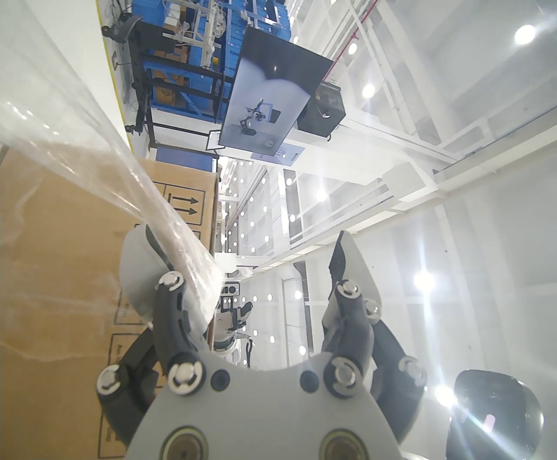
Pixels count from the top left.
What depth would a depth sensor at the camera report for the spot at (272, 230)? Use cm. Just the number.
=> 618
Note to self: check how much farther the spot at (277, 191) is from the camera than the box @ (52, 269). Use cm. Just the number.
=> 569
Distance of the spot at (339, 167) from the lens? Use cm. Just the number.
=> 419
